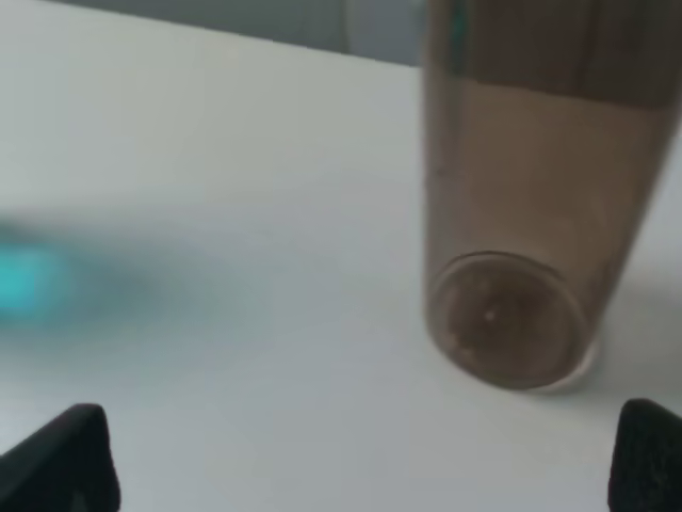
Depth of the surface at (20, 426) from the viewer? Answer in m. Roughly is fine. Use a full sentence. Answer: Along the camera's viewing axis, the surface at (20, 426) is 0.25m out.
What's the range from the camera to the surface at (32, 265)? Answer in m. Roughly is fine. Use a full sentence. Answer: Looking through the camera, the surface at (32, 265) is about 0.30m away.
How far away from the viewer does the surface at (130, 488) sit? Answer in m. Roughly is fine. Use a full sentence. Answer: The camera sees the surface at (130, 488) at a depth of 0.23m.
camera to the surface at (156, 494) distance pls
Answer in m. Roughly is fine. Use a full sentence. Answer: From the lens, the surface at (156, 494) is about 0.23m away.
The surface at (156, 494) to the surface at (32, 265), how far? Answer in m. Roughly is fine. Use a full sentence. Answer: The distance separating the surface at (156, 494) and the surface at (32, 265) is roughly 0.13m.
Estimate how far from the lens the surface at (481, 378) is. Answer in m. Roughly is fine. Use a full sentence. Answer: The scene depth at the surface at (481, 378) is 0.26m.
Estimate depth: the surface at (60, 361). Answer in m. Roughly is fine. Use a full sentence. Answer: Seen from the camera, the surface at (60, 361) lies at a depth of 0.27m.
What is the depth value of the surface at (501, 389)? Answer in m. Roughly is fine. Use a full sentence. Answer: From the lens, the surface at (501, 389) is about 0.26m away.
